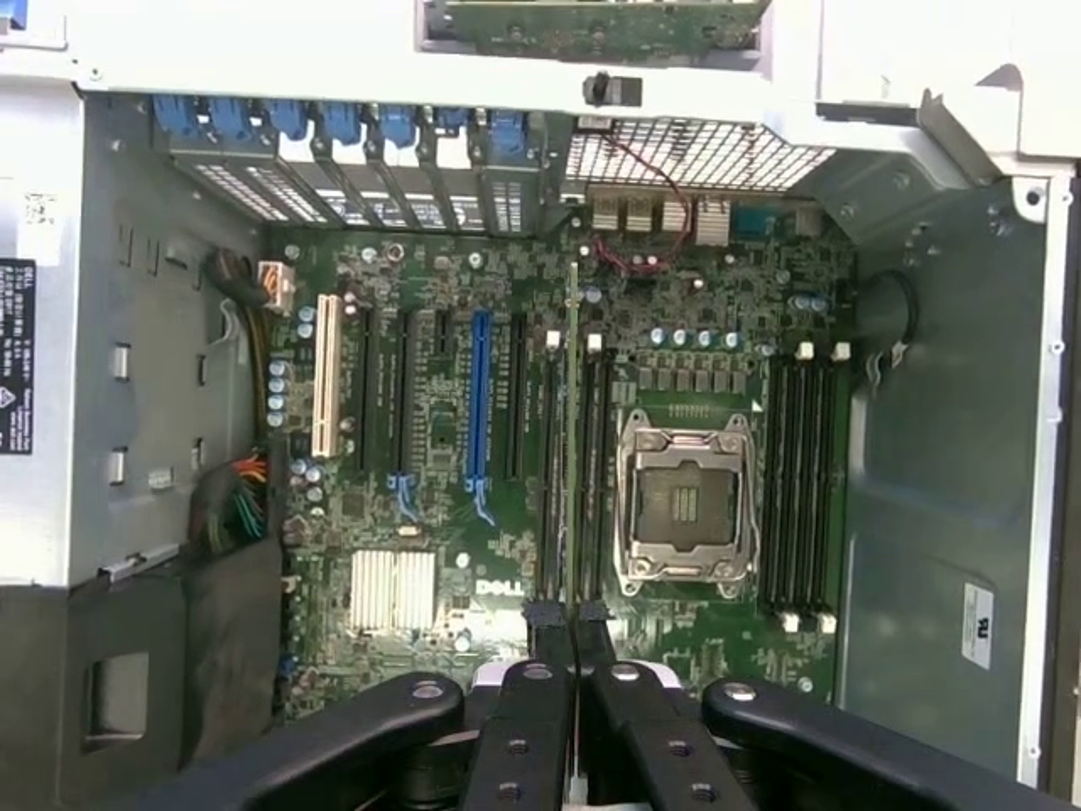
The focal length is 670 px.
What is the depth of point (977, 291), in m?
0.262
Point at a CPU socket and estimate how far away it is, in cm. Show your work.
Pixel: (684, 490)
Endpoints: (684, 580), (689, 430)
Size in pixels = sqrt((689 - 684)**2 + (580 - 430)**2) = 150 px
Real size ~ 8.3 cm
Distance from the camera = focal length * real size / size in pixels = 670 * 8.3 / 150 = 37.1 cm
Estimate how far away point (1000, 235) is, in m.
0.247
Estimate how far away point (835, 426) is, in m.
0.370
